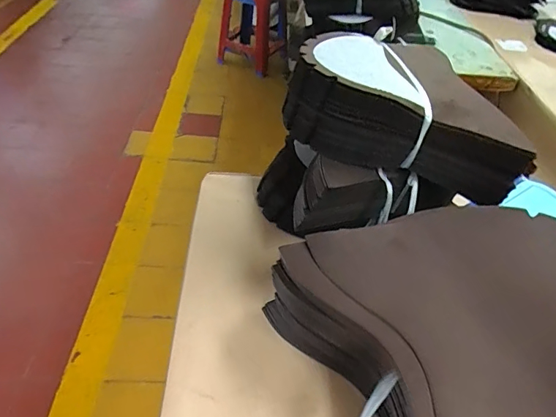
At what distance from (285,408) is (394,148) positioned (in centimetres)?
27.8

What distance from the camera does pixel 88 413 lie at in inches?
41.85

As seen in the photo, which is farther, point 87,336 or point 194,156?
point 194,156

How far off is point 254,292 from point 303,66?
255mm

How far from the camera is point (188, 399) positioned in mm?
411

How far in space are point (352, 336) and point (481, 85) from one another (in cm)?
87.9

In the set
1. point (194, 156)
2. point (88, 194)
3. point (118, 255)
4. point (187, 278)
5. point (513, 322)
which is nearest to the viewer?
point (513, 322)

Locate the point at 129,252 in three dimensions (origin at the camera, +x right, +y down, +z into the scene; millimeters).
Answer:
(-485, 144, 1440)

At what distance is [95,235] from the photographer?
1.461m

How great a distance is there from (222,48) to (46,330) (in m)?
1.414

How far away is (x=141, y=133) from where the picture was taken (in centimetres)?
177.2

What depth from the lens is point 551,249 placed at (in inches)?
15.25

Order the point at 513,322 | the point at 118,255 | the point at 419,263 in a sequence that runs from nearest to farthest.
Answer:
the point at 513,322 < the point at 419,263 < the point at 118,255

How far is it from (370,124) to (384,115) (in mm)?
17

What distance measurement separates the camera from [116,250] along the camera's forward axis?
1.442 m

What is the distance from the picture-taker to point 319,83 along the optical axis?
0.445m

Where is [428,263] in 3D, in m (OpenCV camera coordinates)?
(0.137, 0.050, 0.401)

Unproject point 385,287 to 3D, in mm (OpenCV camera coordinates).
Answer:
(97, 71, 396)

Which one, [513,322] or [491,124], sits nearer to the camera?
[513,322]

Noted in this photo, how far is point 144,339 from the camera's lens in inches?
48.43

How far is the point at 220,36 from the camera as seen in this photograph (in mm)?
2013

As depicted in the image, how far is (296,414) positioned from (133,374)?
2.823 ft

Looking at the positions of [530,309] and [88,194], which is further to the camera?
[88,194]
